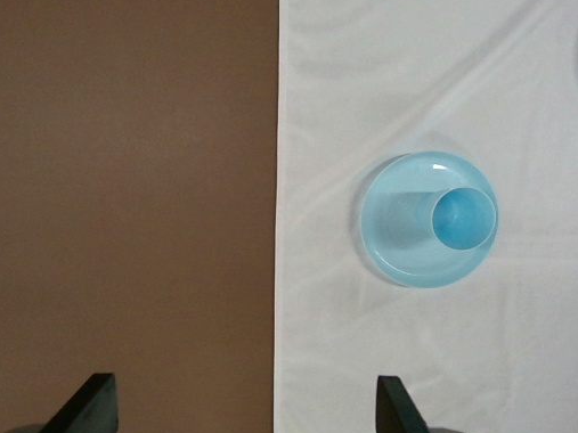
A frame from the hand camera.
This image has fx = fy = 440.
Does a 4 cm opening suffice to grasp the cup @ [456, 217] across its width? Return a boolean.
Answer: False
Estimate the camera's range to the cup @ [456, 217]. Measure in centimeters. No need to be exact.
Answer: 58 cm
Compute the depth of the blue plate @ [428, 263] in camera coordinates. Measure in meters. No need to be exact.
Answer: 0.61 m
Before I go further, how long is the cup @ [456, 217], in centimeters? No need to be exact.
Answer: 13 cm
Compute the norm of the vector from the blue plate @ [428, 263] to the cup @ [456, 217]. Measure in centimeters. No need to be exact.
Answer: 7 cm
